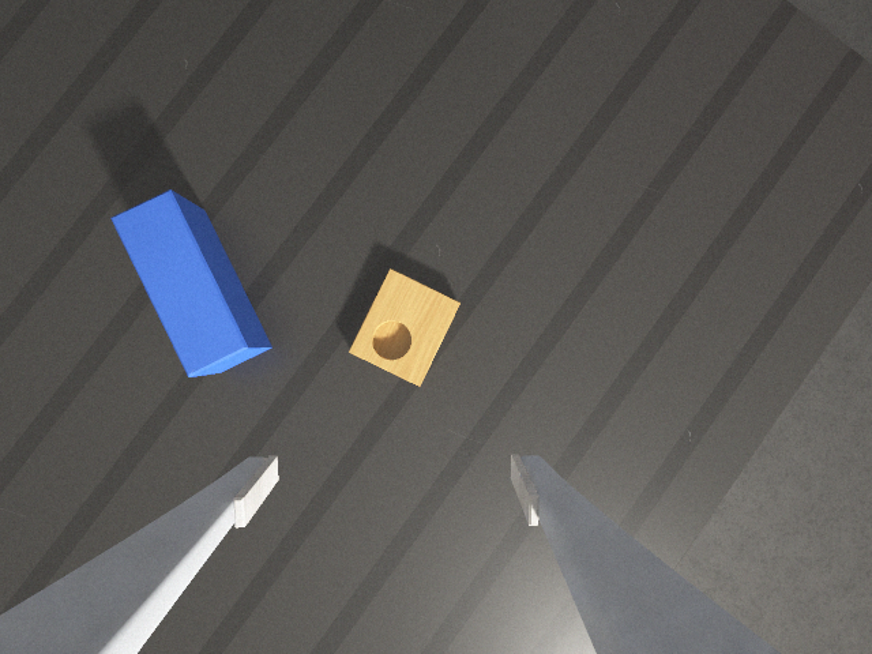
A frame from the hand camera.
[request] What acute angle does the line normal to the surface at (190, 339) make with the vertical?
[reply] 0°
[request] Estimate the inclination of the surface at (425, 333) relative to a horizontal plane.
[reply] 0°
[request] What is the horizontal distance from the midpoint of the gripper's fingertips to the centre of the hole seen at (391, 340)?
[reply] 0.038 meters
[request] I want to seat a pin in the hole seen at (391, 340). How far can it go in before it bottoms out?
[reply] 0.010 meters
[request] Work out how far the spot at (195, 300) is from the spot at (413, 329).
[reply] 0.128 meters
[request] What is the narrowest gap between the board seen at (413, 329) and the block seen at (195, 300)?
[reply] 0.052 meters
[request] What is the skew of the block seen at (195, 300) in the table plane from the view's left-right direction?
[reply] 63°
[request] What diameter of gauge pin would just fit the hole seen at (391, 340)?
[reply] 0.025 meters
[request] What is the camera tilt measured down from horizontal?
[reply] 87°
